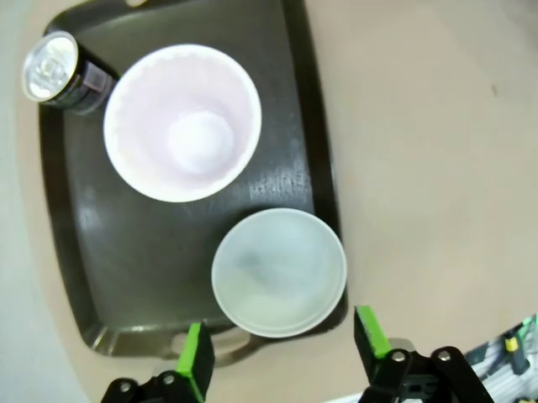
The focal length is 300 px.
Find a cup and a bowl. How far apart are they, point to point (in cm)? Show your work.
Cup: pixel (182, 122), depth: about 27.5 cm
Bowl: pixel (280, 272), depth: about 30.1 cm
Offset across the image: about 17.4 cm
Depth offset = 30.1 - 27.5 = 2.6 cm
Distance = sqrt(offset across the image^2 + depth offset^2) = sqrt(17.4^2 + 2.6^2) = 17.6 cm
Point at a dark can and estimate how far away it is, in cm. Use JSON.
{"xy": [63, 70], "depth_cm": 15.4}
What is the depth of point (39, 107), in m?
0.255
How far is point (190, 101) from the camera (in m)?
0.255
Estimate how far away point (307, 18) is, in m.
0.270
